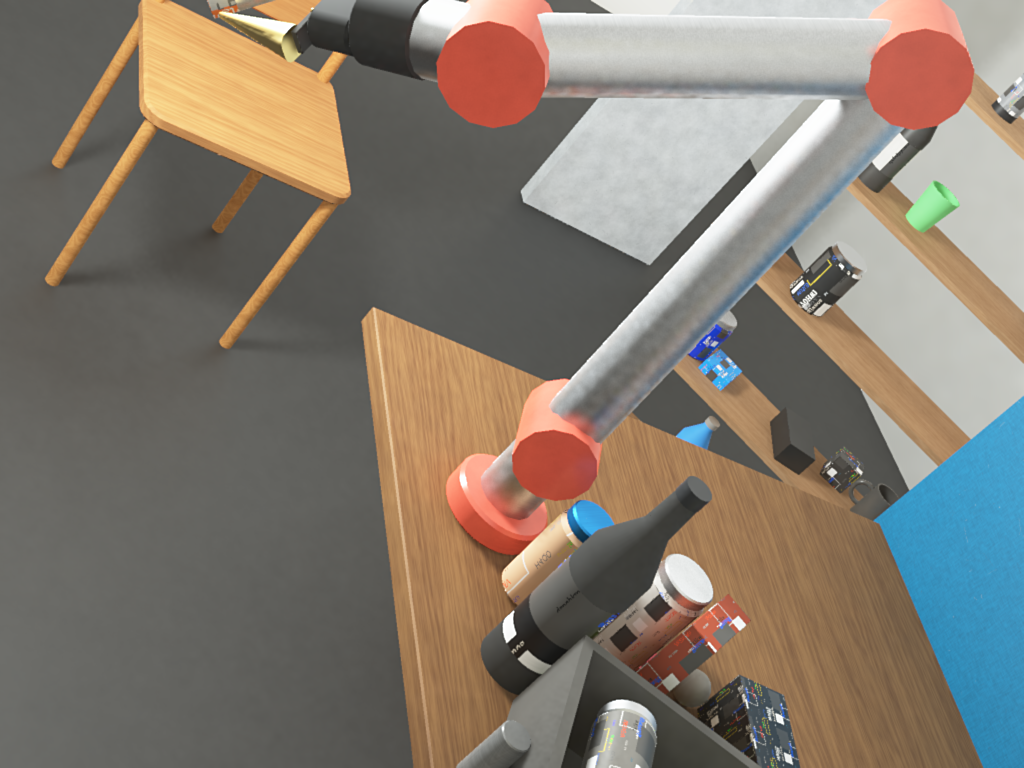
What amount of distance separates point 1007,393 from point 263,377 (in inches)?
98.42

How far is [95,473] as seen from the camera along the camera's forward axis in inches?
103.38

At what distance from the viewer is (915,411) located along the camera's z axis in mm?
2963

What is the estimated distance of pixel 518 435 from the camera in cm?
158.6

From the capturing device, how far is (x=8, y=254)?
2.869 meters

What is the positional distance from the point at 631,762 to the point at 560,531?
28.8 centimetres

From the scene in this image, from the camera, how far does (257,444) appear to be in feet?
9.661

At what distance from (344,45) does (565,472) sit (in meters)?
0.515

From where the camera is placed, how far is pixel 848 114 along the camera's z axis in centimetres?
133.5

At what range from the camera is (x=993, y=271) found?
473.4 centimetres

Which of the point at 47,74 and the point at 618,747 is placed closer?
the point at 618,747

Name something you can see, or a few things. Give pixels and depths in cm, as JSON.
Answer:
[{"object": "jar", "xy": [621, 737], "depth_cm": 135.3}, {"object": "bottle", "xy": [587, 590], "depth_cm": 141.3}]

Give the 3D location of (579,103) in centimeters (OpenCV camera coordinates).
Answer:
(23.8, -98.9, 520.9)

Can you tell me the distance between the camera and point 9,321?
108.20 inches

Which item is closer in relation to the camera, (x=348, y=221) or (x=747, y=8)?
(x=348, y=221)

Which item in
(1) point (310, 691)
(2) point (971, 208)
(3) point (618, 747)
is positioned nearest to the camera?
(3) point (618, 747)

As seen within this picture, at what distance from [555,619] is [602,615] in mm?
47

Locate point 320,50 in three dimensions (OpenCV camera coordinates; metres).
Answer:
(-0.552, -0.962, 4.259)
